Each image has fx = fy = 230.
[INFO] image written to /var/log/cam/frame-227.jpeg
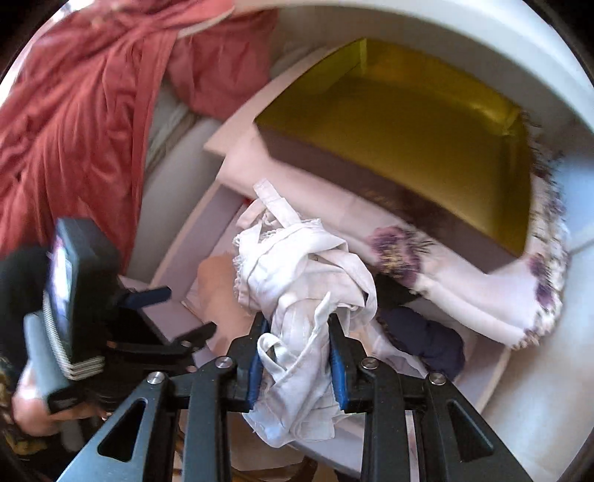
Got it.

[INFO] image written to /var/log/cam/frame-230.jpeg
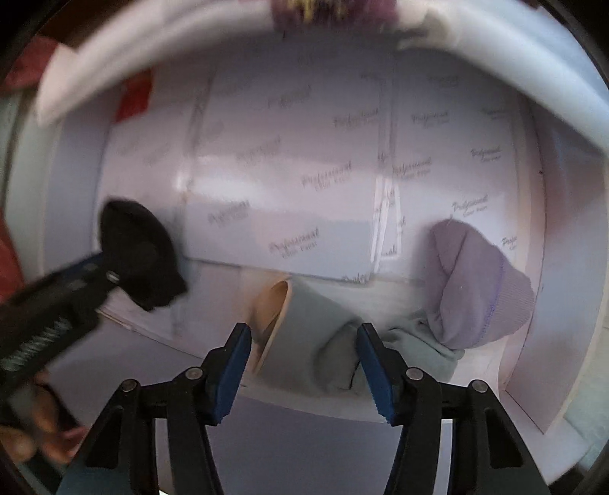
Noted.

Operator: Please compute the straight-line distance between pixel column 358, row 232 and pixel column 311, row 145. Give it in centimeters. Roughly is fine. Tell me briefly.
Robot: Just about 6 cm.
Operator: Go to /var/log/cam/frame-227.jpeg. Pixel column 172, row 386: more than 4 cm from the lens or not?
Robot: Yes.
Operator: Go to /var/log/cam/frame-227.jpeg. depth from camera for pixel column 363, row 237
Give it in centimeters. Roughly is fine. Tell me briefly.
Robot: Around 20 cm.
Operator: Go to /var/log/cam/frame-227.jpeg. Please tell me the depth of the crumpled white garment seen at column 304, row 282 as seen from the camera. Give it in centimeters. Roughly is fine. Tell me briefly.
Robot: The camera is 11 cm from the crumpled white garment seen at column 304, row 282.
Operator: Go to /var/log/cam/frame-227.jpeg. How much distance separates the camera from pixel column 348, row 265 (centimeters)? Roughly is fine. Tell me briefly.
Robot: It's roughly 12 cm from the lens.
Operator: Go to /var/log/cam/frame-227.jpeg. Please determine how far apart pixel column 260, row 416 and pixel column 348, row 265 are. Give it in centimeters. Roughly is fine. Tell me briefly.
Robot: Just about 9 cm.
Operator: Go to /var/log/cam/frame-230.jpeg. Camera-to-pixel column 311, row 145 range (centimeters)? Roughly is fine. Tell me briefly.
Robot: About 14 cm from the camera.
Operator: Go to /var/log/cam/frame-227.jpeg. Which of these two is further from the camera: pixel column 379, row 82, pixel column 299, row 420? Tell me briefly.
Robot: I'd go with pixel column 379, row 82.
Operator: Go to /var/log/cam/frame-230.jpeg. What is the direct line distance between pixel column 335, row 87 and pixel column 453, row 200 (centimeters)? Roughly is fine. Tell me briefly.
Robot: The distance is about 11 cm.
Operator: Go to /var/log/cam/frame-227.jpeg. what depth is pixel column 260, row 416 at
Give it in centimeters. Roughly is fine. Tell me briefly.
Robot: That's 9 cm.
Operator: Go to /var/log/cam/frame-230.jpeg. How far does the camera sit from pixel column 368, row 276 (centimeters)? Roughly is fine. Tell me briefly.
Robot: Its depth is about 14 cm.
